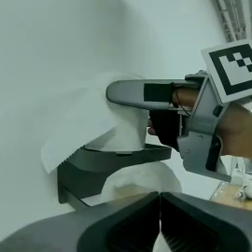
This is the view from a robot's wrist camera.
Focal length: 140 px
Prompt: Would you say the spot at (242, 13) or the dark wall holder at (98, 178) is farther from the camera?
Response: The spot at (242, 13).

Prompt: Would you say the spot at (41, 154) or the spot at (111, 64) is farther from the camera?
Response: The spot at (111, 64).

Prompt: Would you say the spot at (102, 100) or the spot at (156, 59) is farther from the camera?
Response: The spot at (156, 59).

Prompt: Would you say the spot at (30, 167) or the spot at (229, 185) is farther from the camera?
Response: The spot at (229, 185).

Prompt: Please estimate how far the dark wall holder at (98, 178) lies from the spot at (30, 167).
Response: 114 mm.

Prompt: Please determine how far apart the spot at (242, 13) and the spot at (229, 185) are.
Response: 2101 mm.

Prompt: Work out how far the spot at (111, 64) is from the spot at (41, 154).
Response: 192 mm.

